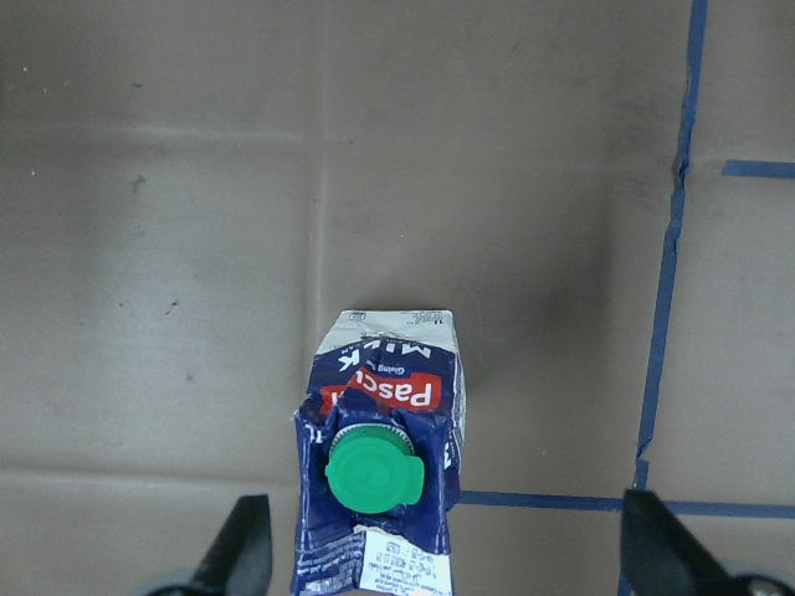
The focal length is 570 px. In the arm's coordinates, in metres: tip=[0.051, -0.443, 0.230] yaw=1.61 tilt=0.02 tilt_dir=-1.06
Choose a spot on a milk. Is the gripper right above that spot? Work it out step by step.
Milk: pixel (379, 484)
Going straight down, the gripper lands at: (436, 444)
Error right in the image ≈ -0.021 m
Error up in the image ≈ -0.015 m
Image right, in the arm's axes = (cos(yaw), sin(yaw)) = (cos(1.61), sin(1.61)) = (-0.039, 0.999)
Image up, in the arm's axes = (-sin(yaw), cos(yaw)) = (-0.999, -0.039)
Move = error right * image right + error up * image up = -0.021 * (-0.039, 0.999) + (-0.015) * (-0.999, -0.039) = (0.016, -0.020) m
New position = tip + move = (0.051, -0.443) + (0.016, -0.020) = (0.067, -0.463) m
Length of the move = sqrt(0.016^2 + (-0.020)^2) = 0.026 m
Lined up (within 0.02 m)? 0.026 >= 0.02, so no
